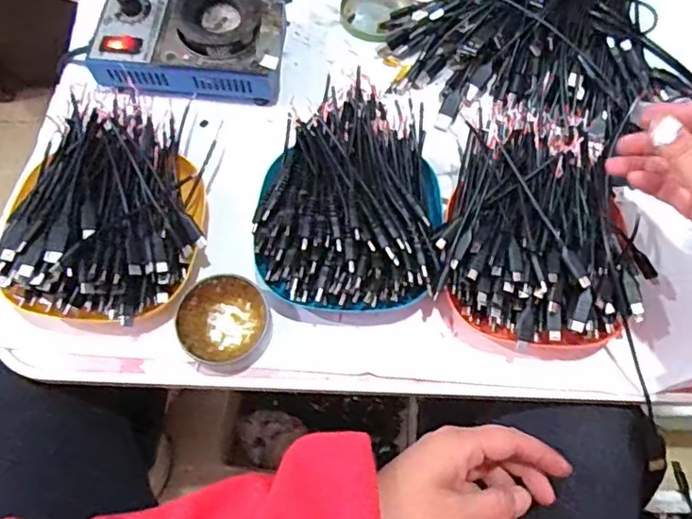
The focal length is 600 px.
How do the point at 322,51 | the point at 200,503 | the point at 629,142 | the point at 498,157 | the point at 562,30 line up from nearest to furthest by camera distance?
the point at 200,503, the point at 629,142, the point at 498,157, the point at 562,30, the point at 322,51

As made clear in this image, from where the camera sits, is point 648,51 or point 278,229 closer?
point 278,229

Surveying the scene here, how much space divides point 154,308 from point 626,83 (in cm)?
41.2

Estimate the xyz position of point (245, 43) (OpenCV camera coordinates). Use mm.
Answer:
(-81, -177, 488)

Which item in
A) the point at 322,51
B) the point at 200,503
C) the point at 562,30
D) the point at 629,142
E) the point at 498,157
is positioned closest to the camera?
the point at 200,503

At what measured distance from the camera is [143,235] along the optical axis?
1.378ft

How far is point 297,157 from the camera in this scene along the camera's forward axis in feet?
1.47

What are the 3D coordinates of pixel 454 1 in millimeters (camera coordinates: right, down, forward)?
(99, -234, 527)

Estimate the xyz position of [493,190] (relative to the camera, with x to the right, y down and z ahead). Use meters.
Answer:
(0.107, -0.050, 0.425)

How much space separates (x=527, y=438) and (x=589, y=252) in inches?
5.19

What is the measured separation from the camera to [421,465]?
1.158ft

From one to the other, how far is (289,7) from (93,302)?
32.6cm

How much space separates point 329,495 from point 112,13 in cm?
41.9

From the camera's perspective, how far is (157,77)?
0.48m

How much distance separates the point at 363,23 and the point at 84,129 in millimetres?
265

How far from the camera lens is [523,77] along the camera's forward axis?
1.625 feet

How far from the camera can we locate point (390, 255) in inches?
15.59

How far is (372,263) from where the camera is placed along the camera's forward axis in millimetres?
399

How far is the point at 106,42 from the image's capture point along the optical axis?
49.6 cm

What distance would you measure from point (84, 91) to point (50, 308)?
164 millimetres

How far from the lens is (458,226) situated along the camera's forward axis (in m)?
0.42

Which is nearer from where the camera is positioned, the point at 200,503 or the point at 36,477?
the point at 200,503

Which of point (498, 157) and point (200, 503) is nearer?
point (200, 503)
